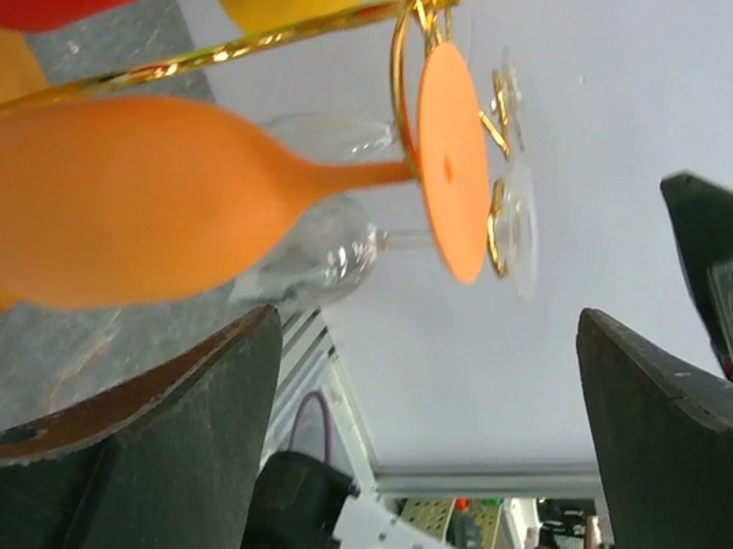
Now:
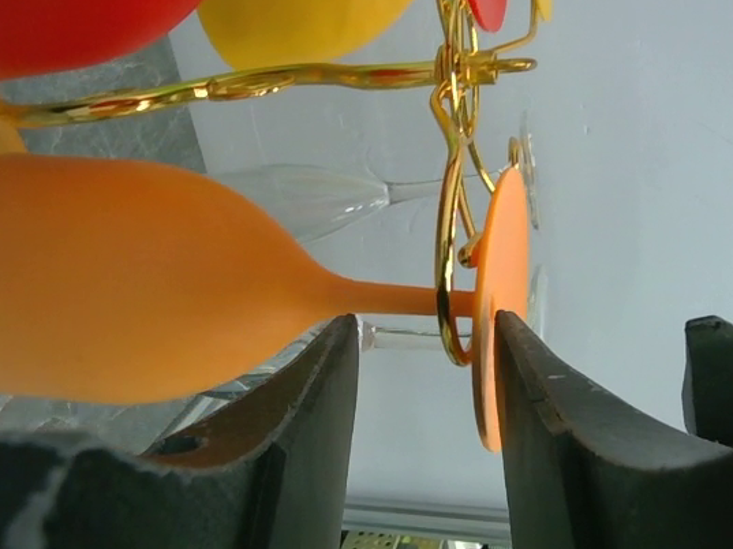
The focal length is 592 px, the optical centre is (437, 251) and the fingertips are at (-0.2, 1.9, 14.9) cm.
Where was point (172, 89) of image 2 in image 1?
[196, 55]
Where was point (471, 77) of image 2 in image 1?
[438, 1]
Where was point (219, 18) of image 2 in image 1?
out of view
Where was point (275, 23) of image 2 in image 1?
out of view
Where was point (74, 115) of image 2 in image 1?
[117, 81]
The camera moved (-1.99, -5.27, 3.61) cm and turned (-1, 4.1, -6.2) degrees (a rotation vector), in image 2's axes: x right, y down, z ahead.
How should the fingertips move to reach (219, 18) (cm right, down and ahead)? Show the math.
In image 1: out of view, so can't triangulate
Estimated depth ≈ 29.2 cm
Right of the camera ≈ -10.9 cm
Down from the camera ≈ -11.6 cm
From the fingertips = (right, down, depth) - fingertips = (-10.9, -11.6, 29.2) - (-0.2, 1.9, 14.9) = (-10.7, -13.5, 14.3) cm
Between the fingers? no
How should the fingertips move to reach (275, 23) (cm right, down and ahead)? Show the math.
In image 1: out of view, so can't triangulate
Estimated depth ≈ 28.7 cm
Right of the camera ≈ -8.0 cm
Down from the camera ≈ -11.1 cm
From the fingertips = (right, down, depth) - fingertips = (-8.0, -11.1, 28.7) - (-0.2, 1.9, 14.9) = (-7.8, -13.0, 13.8) cm
Between the fingers? no
